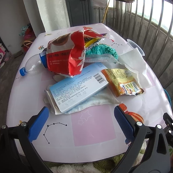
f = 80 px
Q1. What's the spatial distance between the red snack bag near x=66, y=55 and the blue cap near x=22, y=71? [centimetres] A rough figure will do.
A1. 20 cm

Q2. Report the depth value at the yellow wrapper near x=122, y=82. [centimetres] A rough figure will do.
A2. 18 cm

Q3. Along the viewing direction, how far away is the red snack bag near x=66, y=55? [centimetres] A rough figure will do.
A3. 15 cm

Q4. between the spot at pixel x=57, y=20 and the pink table near x=93, y=127 which is further from camera
A4. the spot at pixel x=57, y=20

Q5. how far is the spot at pixel x=59, y=115 from the yellow wrapper near x=122, y=82 in real life
[centimetres] A rough figure will do.
A5. 17 cm

Q6. If I drew a straight line from the spot at pixel x=62, y=43 to the green crumpled bag near x=101, y=51, how long would it be? [centimetres] A rough figure will do.
A6. 12 cm

Q7. How far does the camera sit from the blue cap near x=22, y=71? [centimetres] A rough figure will do.
A7. 22 cm

Q8. Which of the two, the green crumpled bag near x=101, y=51 or the light blue box near x=78, y=87, is further from the camera?
A8. the green crumpled bag

